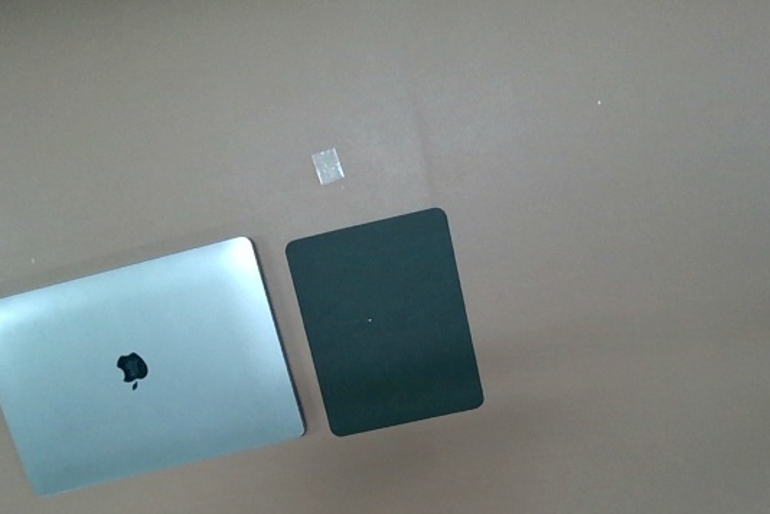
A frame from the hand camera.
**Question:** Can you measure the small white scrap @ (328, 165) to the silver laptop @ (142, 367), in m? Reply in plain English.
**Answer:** As the crow flies, the small white scrap @ (328, 165) to the silver laptop @ (142, 367) is 0.277m.

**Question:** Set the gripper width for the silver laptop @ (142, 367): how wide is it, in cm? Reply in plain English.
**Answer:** For the silver laptop @ (142, 367), the width is 21.0cm.

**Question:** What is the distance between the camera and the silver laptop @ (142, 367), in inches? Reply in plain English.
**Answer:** In camera coordinates, the silver laptop @ (142, 367) has a depth of 22.3in.

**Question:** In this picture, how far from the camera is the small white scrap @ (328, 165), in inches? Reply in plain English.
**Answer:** From where the picture was taken, the small white scrap @ (328, 165) is about 21.2in away.

